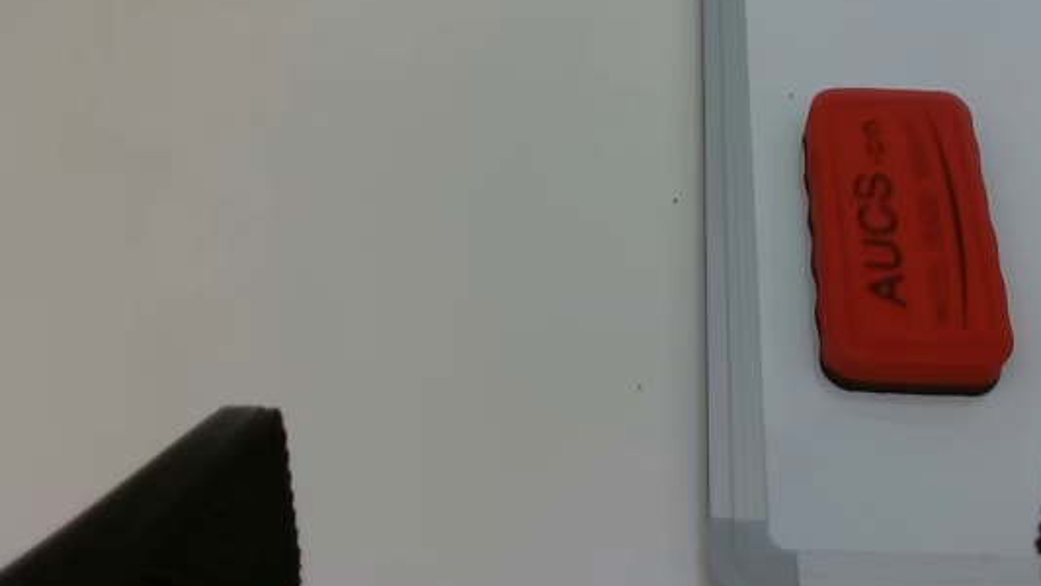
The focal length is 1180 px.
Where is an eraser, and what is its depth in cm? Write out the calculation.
Position in the image: (903, 241)
Opposite edges: (812, 248), (995, 234)
Size in pixels = sqrt((995 - 812)**2 + (248 - 234)**2) = 184 px
Physical size ~ 5.9 cm
Distance from the camera = focal length * physical size / size in pixels = 1180 * 5.9 / 184 = 37.8 cm
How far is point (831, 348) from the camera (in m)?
0.370
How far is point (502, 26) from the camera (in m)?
0.471
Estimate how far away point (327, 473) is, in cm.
35.4
